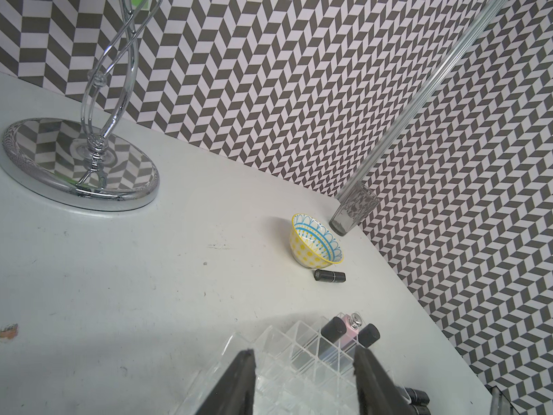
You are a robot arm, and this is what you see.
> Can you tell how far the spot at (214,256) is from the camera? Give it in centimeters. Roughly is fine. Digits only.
33
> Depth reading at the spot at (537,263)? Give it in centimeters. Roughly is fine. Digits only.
51
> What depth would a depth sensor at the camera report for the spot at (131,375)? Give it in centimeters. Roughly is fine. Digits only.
19
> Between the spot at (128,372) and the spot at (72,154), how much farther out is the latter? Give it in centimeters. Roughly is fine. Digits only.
12
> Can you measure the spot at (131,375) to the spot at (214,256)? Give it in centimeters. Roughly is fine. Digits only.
16
